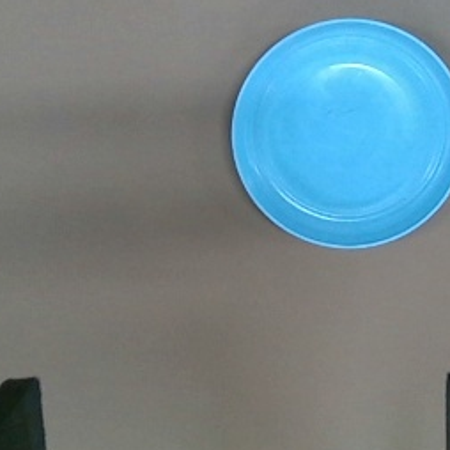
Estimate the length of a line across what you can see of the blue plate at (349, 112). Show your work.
Real span ≈ 19.5 cm
Edges: (349, 20), (349, 247)
Span in the image = 247 - 20 = 227 px
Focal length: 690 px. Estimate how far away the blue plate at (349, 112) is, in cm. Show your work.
Distance = focal length × real span / span in the image = 690 × 19.5 / 227 = 59.3 cm
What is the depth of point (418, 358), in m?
0.639
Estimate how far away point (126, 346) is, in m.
0.653
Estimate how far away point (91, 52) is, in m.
0.595
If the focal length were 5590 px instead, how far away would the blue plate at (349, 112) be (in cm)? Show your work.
Distance = focal length × real span / span in the image = 5590 × 19.5 / 227 = 480.2 cm
